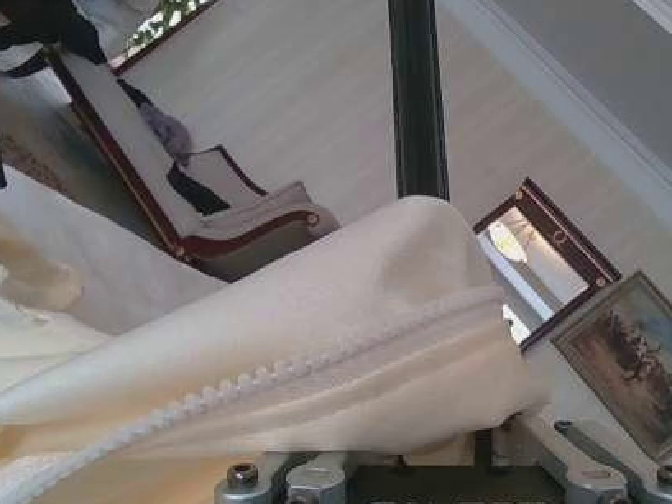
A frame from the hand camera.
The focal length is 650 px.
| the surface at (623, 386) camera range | 10.4 feet. |
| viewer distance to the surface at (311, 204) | 10.2 feet. |
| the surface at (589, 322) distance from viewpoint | 10.8 feet. |
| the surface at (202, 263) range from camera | 10.3 feet. |
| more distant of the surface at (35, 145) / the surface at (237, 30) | The surface at (237, 30). |
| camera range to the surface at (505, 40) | 12.7 feet. |
